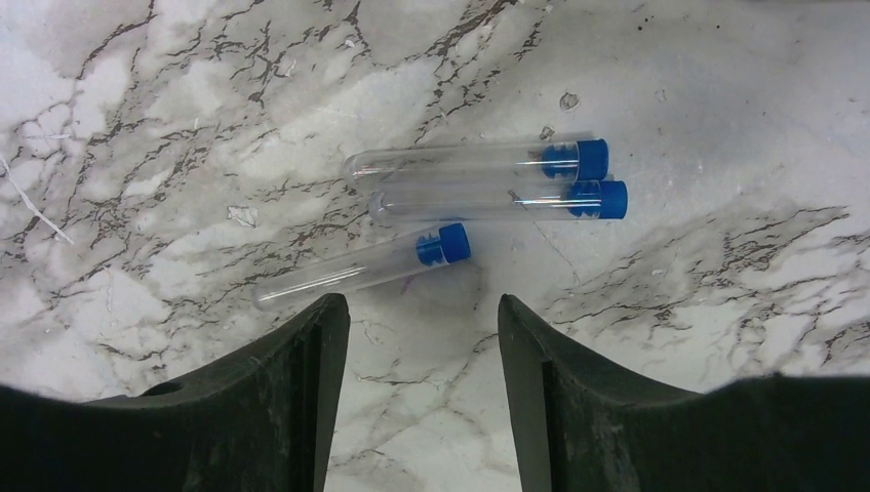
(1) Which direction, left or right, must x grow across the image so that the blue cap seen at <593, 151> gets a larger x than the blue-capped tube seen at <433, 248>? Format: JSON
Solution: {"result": "right"}
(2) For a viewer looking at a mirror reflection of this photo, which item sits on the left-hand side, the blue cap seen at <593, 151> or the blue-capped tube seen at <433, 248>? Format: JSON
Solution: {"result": "the blue cap"}
